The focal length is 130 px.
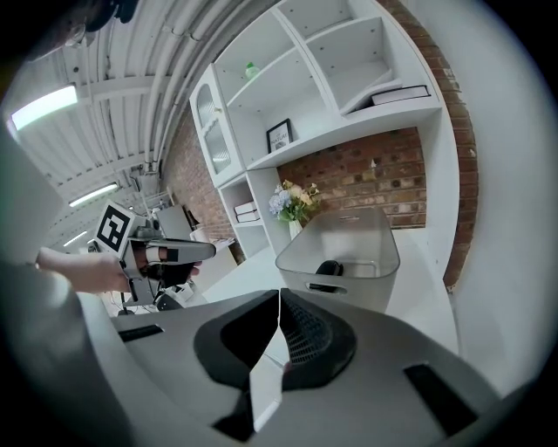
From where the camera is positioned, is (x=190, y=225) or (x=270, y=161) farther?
(x=190, y=225)

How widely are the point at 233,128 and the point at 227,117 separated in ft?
0.202

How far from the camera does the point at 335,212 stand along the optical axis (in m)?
0.512

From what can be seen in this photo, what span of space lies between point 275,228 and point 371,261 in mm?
474

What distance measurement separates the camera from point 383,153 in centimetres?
45.3

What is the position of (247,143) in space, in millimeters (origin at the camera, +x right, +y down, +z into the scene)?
(-154, -385, 553)

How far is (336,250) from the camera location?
57.1cm

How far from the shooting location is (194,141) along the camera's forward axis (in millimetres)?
1220

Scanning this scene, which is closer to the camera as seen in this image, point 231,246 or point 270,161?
point 270,161

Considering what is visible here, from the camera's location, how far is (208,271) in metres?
1.221

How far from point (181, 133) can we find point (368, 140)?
2140 mm

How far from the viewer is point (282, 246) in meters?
0.711

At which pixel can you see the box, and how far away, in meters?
(349, 248), 0.531 meters

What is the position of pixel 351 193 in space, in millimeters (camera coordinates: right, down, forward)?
(367, -164, 614)

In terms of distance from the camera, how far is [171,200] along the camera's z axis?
254.1 cm

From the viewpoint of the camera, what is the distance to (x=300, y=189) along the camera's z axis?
1.996 feet

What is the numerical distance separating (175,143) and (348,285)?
2.616 meters

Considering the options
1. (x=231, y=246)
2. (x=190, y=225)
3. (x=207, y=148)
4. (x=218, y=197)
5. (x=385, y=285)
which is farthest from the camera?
(x=190, y=225)
